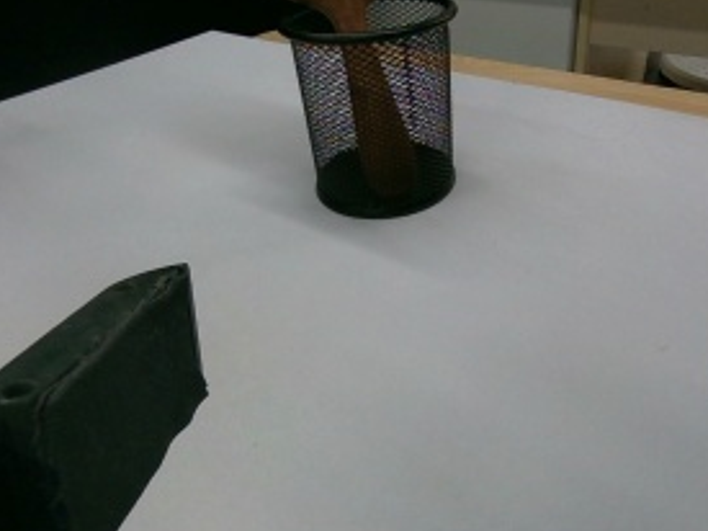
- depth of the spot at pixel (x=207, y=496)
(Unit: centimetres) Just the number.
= 19
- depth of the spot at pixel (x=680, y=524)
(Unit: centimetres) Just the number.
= 15
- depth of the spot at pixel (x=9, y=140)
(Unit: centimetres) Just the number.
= 46
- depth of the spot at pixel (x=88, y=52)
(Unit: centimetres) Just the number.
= 105
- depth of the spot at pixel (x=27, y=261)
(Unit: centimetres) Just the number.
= 32
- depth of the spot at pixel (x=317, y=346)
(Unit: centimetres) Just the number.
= 23
